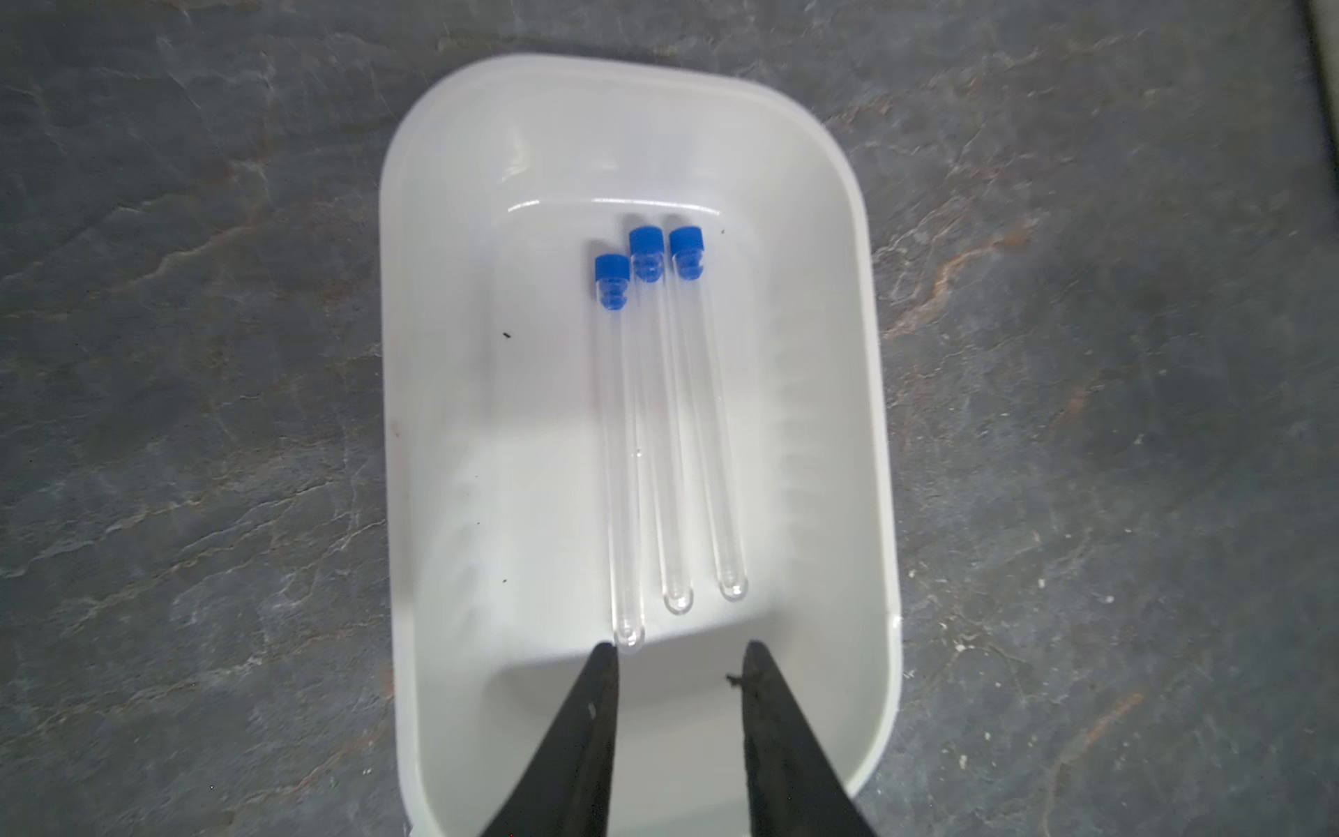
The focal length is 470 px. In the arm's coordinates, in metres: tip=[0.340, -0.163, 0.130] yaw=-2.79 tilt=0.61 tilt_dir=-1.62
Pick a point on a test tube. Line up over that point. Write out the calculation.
Test tube: at (690, 300)
Going straight down, the gripper lands at: (607, 555)
Gap right in the picture ~ 0.037 m
Gap up in the picture ~ 0.107 m
Picture right, in the arm's axes = (cos(yaw), sin(yaw)) = (cos(-2.79), sin(-2.79)) = (-0.939, -0.344)
Picture up, in the arm's axes = (-sin(yaw), cos(yaw)) = (0.344, -0.939)
Move = gap right * picture right + gap up * picture up = 0.037 * (-0.939, -0.344) + 0.107 * (0.344, -0.939) = (0.002, -0.113) m
Goal = tip + move = (0.340, -0.163) + (0.002, -0.113) = (0.342, -0.276) m
Distance to move = sqrt(0.002**2 + (-0.113)**2) = 0.113 m
Already lined up (within 0.02 m)? 0.113 >= 0.02, so no
